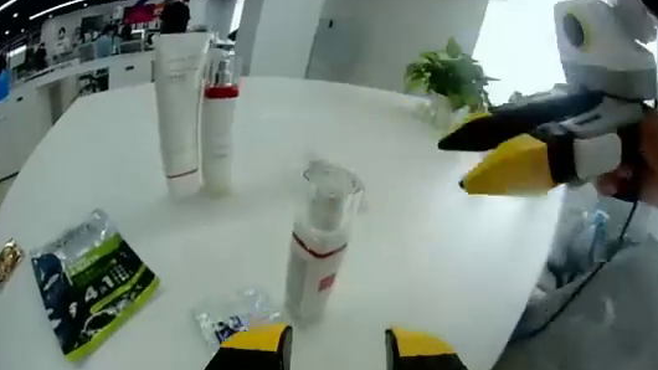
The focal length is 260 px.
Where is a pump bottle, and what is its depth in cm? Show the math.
Location: (318, 245)
Edge pixels: (290, 239), (346, 250)
Apparent span = sqrt((346 - 290)^2 + (250 - 239)^2) = 57 px
Physical span: about 3.4 cm
Depth = focal length * physical span / apparent span = 260 * 3.4 / 57 = 15.5 cm
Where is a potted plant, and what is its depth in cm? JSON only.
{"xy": [447, 77], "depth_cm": 87.9}
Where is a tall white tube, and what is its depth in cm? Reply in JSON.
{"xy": [180, 108], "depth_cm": 21.2}
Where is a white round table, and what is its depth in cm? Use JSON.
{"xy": [453, 258], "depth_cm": 30.3}
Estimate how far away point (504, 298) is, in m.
0.261
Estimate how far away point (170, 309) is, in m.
0.164
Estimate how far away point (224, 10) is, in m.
3.712
